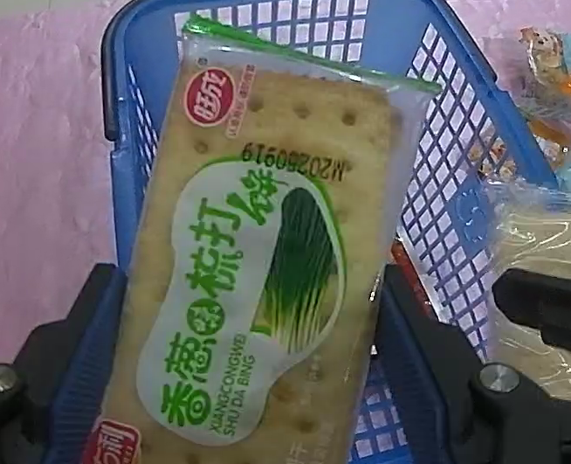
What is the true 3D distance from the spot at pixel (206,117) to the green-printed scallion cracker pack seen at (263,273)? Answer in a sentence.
It's about 1.5 inches.
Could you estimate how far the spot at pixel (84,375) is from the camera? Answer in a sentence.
That's 3.4 inches.
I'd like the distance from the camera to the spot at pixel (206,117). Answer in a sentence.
It's roughly 4.6 inches from the lens.
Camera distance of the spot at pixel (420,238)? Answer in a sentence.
That's 12.1 inches.
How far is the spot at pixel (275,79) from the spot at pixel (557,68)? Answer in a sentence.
It comes to 13.7 inches.
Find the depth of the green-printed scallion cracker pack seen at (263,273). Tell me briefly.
4.3 inches, roughly.
